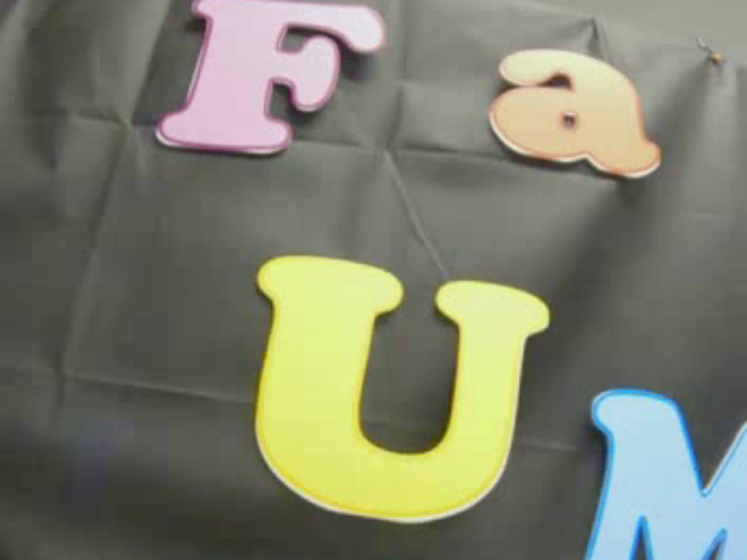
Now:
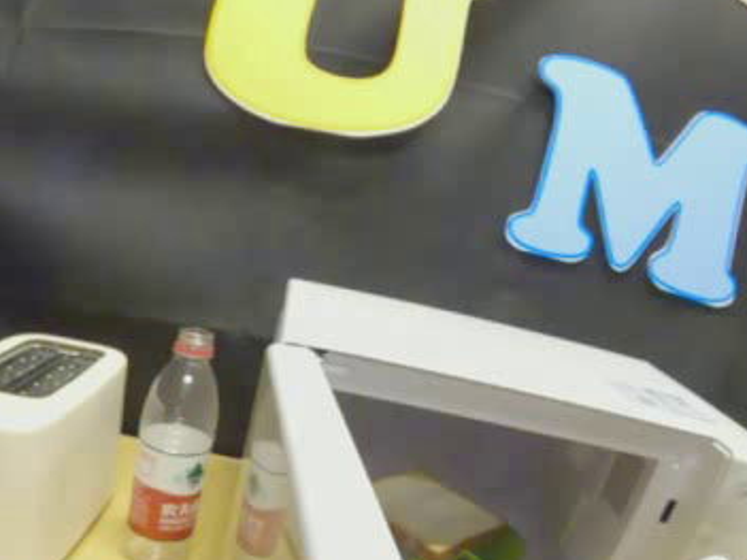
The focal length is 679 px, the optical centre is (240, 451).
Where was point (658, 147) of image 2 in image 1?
[705, 475]
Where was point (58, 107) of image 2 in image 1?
[107, 480]
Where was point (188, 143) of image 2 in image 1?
[242, 531]
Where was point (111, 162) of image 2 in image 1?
[164, 545]
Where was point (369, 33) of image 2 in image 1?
[423, 392]
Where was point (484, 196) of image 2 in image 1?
out of view
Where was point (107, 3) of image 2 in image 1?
[155, 360]
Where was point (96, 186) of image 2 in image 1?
out of view
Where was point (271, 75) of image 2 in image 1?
[326, 456]
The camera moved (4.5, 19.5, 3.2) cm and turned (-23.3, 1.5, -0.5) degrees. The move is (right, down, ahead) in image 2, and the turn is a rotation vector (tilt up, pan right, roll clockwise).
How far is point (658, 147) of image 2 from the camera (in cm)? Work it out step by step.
Same point in image 1: (705, 475)
Lens distortion: too large to triangulate
Estimated depth ≈ 69.3 cm
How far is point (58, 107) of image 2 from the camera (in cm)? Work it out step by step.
Same point in image 1: (107, 480)
Lens distortion: too large to triangulate
Estimated depth ≈ 70.4 cm
